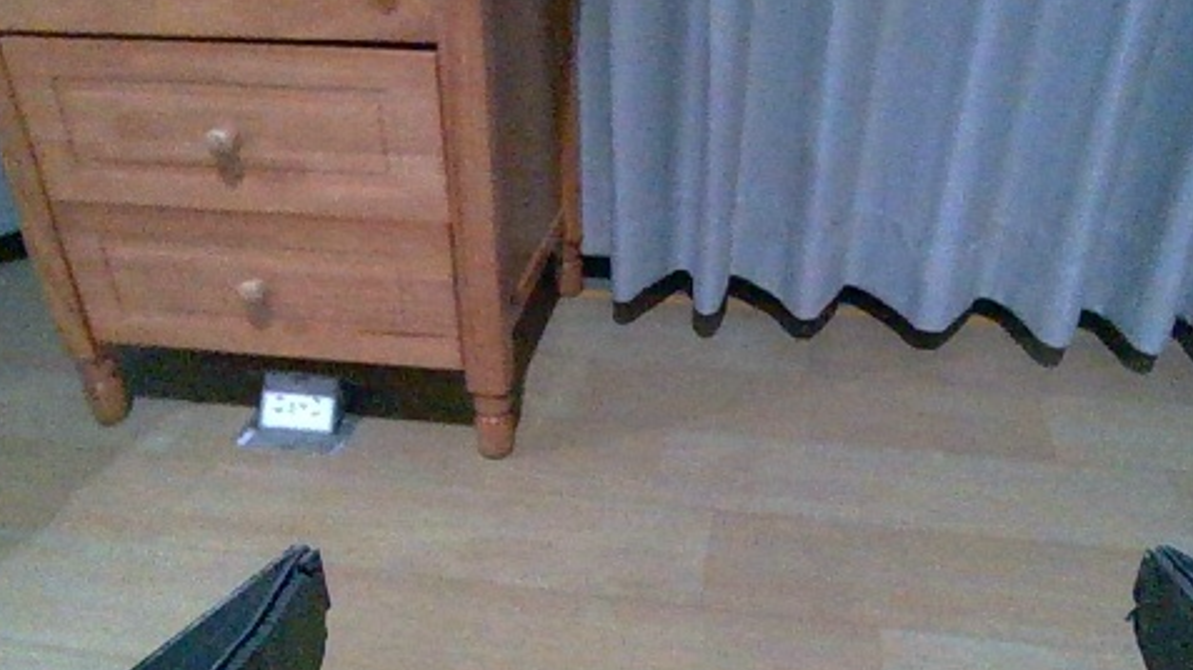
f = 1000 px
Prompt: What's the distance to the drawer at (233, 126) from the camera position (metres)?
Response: 0.825

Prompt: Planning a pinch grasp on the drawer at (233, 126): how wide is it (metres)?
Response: 0.141

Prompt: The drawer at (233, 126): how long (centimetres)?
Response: 36.7

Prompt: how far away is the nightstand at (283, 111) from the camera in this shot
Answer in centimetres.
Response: 81.3

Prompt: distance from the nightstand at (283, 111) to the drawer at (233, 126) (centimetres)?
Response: 4.8

